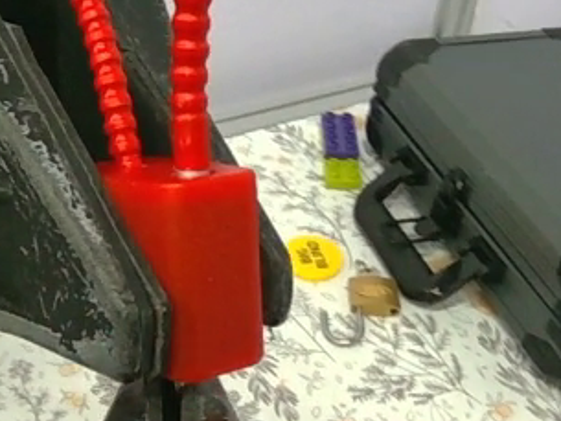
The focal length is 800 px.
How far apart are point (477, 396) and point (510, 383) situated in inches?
1.15

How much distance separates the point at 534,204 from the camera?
0.569 m

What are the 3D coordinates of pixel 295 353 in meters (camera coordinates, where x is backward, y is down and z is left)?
(-0.571, 0.104, -0.009)

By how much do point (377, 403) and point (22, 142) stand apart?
0.460 m

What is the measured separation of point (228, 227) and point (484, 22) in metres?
0.896

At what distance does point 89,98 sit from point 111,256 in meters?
0.052

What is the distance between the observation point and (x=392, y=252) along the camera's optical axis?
643mm

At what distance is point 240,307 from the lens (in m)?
0.119

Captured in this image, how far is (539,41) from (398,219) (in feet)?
0.748

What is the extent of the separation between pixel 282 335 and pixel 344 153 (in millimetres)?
226

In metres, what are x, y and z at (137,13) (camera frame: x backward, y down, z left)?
(-0.156, -0.038, 0.028)

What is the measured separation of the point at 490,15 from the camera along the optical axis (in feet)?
3.102

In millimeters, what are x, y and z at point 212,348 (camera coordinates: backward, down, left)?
(-117, 21, 10)

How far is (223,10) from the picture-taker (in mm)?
825

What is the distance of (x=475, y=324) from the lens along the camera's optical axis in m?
0.614

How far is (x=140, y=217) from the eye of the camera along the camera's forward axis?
4.59 inches

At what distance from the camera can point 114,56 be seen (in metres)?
0.134

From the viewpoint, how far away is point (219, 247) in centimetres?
11.7
